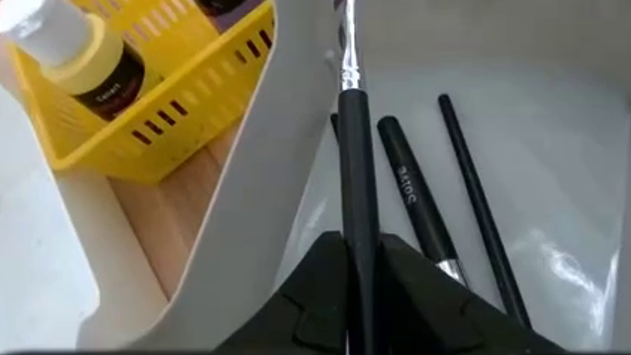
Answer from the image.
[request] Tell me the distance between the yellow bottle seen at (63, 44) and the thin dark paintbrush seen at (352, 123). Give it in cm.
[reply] Somewhere around 13.0 centimeters.
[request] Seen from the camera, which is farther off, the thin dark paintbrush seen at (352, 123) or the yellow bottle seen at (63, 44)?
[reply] The yellow bottle is further.
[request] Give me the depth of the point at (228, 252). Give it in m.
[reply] I'd say 0.175 meters.
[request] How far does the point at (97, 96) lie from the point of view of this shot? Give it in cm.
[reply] It's about 20.3 centimeters away.
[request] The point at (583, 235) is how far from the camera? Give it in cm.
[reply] 17.4 centimeters or so.
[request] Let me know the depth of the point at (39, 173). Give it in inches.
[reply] I'd estimate 11.0 inches.
